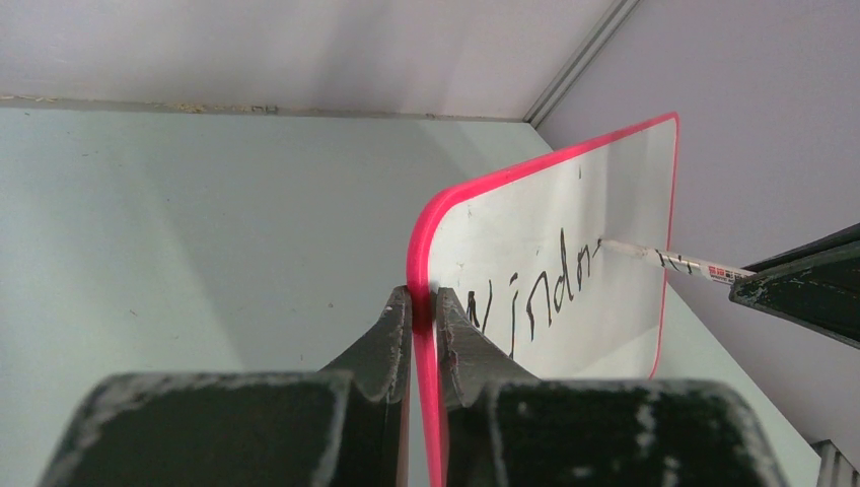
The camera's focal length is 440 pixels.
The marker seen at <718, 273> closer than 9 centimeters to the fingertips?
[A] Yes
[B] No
B
